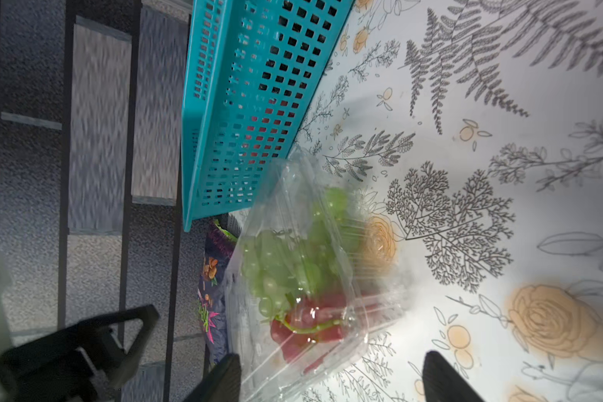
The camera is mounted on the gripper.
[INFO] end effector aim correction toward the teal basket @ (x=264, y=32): Left 5.4 cm and up 12.0 cm
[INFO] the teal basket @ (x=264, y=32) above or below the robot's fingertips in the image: Above
